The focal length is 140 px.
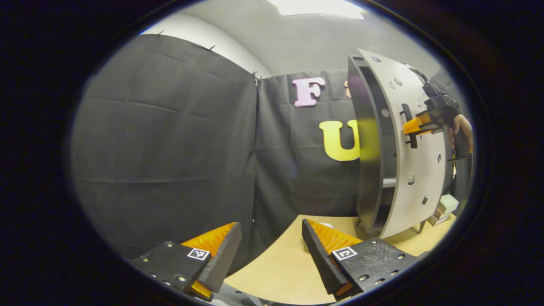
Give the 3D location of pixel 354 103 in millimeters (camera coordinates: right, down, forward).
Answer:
(494, -350, 648)

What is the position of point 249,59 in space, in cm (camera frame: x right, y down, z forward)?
(-39.3, -192.3, 182.7)

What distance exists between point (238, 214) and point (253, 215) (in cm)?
22.3

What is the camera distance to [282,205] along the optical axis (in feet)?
3.296

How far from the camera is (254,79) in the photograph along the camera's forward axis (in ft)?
4.014

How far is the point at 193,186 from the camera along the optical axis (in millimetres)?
609

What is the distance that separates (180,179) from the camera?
0.550 m

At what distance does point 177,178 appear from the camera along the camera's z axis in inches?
21.05

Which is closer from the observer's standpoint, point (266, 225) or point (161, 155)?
point (161, 155)

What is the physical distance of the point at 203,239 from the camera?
90 millimetres

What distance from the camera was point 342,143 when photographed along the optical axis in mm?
864

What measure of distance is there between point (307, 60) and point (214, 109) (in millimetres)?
2389

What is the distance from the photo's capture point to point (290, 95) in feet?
3.533

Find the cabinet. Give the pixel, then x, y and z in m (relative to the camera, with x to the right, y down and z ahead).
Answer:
(367, 144), at (0.441, -0.052, 0.507)

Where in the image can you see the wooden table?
(289, 263)

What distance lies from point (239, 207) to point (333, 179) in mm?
693

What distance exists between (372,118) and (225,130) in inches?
32.65

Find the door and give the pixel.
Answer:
[418, 170]

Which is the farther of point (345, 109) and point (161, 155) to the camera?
point (345, 109)

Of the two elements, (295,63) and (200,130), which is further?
(295,63)

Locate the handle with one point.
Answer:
[406,113]
